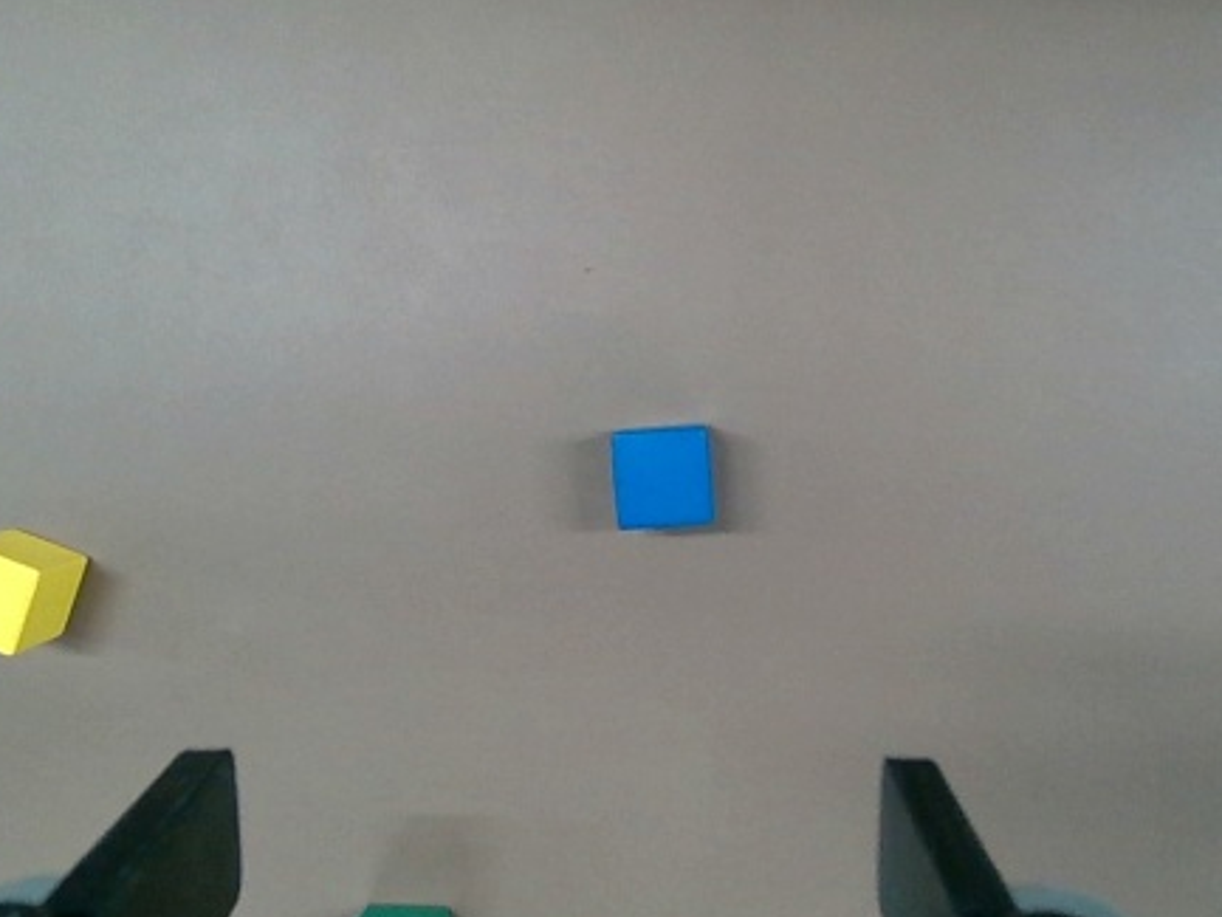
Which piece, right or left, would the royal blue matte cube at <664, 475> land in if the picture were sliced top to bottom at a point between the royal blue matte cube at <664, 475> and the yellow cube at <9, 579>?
right

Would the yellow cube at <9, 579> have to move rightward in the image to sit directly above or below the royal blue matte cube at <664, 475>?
yes

